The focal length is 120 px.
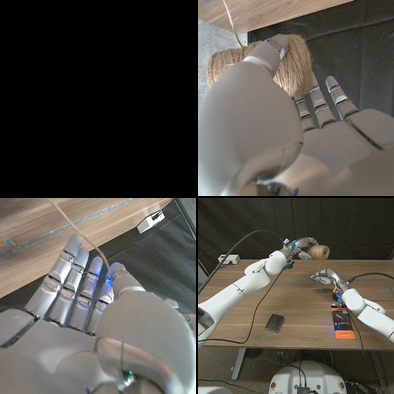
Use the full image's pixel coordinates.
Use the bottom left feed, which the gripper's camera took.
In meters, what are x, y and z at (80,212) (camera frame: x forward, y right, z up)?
(0.269, -0.040, 0.169)

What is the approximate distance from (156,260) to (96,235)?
1.523 ft

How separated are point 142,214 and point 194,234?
0.482 meters

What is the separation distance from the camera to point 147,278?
2.366ft

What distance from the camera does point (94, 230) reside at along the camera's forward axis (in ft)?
1.343

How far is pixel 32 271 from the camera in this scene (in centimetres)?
37.6

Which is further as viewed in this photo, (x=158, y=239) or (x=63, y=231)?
(x=158, y=239)

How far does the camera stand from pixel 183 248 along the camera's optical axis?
0.857 metres

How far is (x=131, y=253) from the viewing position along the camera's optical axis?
28.51 inches

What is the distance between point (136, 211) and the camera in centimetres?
51.1

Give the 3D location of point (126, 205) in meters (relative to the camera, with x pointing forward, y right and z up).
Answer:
(0.395, 0.083, 0.255)

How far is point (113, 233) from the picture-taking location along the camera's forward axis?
23.42 inches

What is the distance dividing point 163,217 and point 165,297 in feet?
1.395

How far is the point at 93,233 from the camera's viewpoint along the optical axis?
43.3 centimetres

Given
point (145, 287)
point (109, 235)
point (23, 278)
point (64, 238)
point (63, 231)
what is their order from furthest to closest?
point (145, 287) → point (109, 235) → point (23, 278) → point (64, 238) → point (63, 231)

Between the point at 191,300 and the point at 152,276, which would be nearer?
the point at 152,276

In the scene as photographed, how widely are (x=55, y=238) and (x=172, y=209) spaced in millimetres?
870
